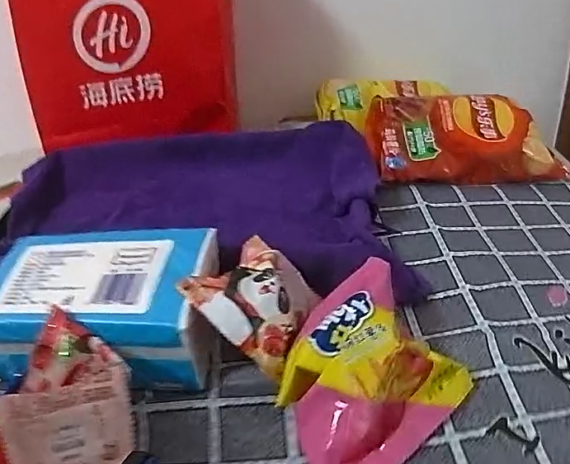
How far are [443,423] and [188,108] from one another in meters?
0.407

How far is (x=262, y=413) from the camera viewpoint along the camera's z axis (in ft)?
0.878

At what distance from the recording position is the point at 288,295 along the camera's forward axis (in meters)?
0.278

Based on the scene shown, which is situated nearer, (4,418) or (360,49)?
(4,418)

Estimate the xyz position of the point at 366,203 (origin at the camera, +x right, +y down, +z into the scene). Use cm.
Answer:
(6.2, -2.2, 38.7)

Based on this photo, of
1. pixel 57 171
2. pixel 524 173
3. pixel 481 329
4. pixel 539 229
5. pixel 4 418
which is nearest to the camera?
pixel 4 418

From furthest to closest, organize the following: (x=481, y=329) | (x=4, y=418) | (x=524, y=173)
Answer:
(x=524, y=173), (x=481, y=329), (x=4, y=418)

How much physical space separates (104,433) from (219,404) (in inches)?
2.73

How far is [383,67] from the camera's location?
631mm

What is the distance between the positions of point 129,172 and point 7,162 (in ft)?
0.841

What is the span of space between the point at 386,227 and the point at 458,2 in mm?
366

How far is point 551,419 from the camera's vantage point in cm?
23.8

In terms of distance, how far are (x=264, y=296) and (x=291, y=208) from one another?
18.2 cm

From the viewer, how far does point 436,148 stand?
45.8 cm

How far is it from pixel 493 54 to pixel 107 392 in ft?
2.029

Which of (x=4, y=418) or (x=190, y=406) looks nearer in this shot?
(x=4, y=418)

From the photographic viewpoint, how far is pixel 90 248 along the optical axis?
31.7cm

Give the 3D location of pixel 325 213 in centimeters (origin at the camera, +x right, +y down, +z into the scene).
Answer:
(3.4, -1.6, 42.6)

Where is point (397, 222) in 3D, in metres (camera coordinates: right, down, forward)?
(0.093, -0.009, 0.418)

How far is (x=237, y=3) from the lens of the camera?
581 mm

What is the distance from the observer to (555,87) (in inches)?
25.29

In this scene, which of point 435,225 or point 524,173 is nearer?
point 435,225

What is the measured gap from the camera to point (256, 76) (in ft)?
2.071
